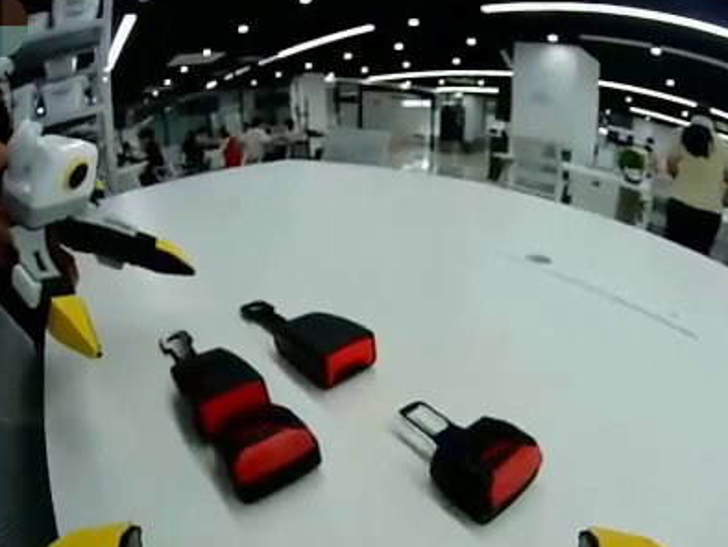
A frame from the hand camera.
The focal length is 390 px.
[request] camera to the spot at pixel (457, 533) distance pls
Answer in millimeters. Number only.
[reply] 161
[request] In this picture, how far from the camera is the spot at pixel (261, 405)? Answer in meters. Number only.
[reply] 0.222
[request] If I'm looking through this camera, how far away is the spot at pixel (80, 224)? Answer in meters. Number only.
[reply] 0.280
